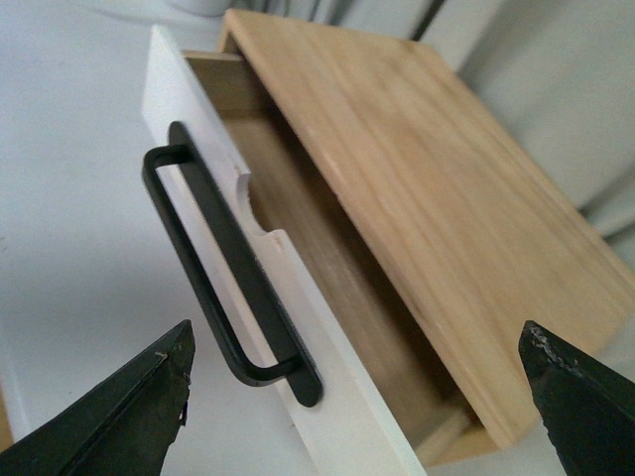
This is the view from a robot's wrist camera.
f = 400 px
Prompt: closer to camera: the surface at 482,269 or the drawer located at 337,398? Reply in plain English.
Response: Depth-wise, of the surface at 482,269 and the drawer located at 337,398, the nearer is the drawer located at 337,398.

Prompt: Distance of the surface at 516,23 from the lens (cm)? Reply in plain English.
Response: The scene depth at the surface at 516,23 is 40.2 centimetres.

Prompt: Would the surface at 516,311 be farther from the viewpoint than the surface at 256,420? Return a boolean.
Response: false

